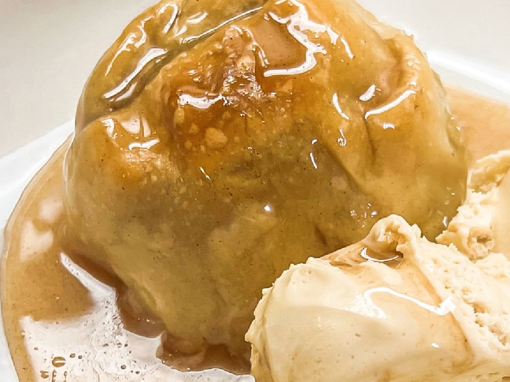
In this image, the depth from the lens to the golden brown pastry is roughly 20 centimeters.
